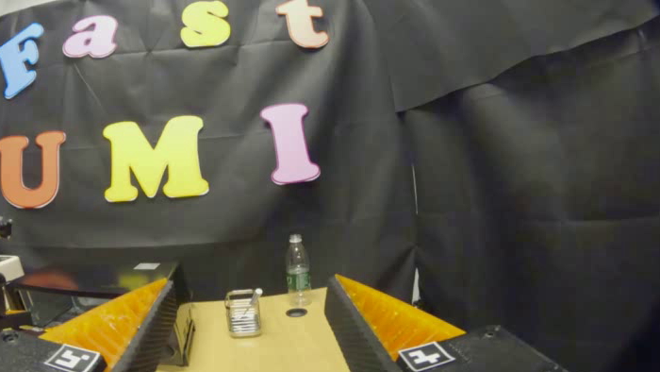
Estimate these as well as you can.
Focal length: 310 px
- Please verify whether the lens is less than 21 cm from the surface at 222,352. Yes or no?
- No
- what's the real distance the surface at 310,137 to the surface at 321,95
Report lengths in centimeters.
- 18.2 cm
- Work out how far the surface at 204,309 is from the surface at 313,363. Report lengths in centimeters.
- 37.3 cm
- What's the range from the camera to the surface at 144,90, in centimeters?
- 84.3 cm
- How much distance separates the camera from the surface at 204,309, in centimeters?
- 67.9 cm
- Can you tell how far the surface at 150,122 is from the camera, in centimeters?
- 84.5 cm
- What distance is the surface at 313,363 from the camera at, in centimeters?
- 45.4 cm
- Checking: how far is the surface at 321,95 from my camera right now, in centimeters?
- 103.6 cm
